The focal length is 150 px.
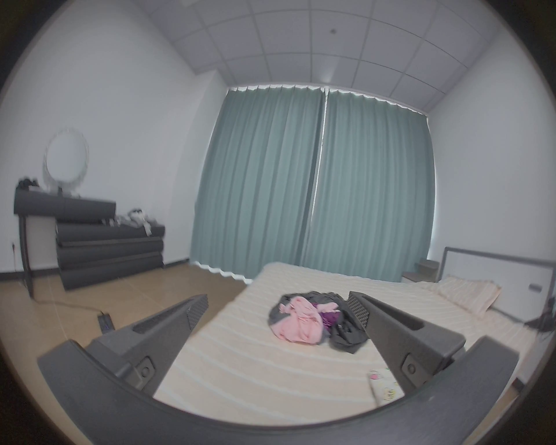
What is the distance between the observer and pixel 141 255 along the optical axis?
127.6cm

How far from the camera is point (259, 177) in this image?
184.9 centimetres

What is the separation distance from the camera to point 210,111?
1.79 m

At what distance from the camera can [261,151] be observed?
6.074ft

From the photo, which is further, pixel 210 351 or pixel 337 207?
pixel 337 207

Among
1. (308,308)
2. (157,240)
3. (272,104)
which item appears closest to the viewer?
(308,308)

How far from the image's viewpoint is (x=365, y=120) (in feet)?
5.35

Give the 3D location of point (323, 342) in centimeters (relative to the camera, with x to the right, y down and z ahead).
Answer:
(17.3, 44.8, 45.3)

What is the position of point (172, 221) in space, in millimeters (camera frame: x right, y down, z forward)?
(-1308, -14, 1629)

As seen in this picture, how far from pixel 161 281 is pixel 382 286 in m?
2.21

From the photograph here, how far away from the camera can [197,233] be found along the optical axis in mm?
1973

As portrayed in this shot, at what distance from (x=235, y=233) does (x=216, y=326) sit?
1.47 m

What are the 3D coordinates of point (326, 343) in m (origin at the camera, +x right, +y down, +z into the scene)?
(0.183, 0.449, 0.448)

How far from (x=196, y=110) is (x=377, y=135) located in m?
2.43

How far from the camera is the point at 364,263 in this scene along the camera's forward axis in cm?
160.8

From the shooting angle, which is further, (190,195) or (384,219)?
(190,195)

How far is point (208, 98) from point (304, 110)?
1390mm

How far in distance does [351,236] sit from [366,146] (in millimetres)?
1166

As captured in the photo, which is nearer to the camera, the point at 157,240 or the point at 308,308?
the point at 308,308

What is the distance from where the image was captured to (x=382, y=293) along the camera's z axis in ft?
3.12

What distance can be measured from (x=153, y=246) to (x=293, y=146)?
2074 mm

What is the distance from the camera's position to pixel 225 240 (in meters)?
1.90

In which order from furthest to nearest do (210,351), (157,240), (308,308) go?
1. (157,240)
2. (308,308)
3. (210,351)
